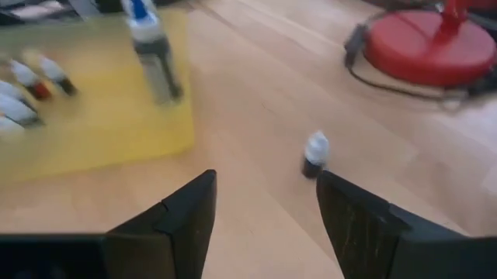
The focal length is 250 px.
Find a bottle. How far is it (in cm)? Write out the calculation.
Pixel: (152, 47)
Opposite edges: (138, 56), (169, 44)
Apparent size = √((169 − 138)² + (56 − 44)²) = 33 px
Real size ≈ 3.1 cm
Depth = focal length × real size ÷ apparent size = 250 × 3.1 ÷ 33 = 23.5 cm
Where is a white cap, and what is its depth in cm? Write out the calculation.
Pixel: (318, 144)
Opposite edges: (316, 132), (316, 163)
Apparent size = 163 − 132 = 31 px
Real size ≈ 2.5 cm
Depth = focal length × real size ÷ apparent size = 250 × 2.5 ÷ 31 = 20.2 cm
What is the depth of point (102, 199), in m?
0.219
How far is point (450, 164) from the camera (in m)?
0.223
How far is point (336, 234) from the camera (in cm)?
9.1
